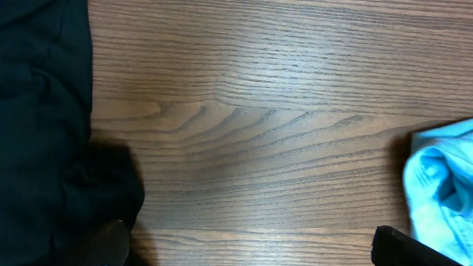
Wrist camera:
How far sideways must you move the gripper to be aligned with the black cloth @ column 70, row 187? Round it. left: 14 cm
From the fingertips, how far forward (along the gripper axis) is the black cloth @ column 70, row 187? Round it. 9 cm
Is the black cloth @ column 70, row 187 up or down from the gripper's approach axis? down
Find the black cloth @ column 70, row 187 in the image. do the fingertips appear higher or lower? lower
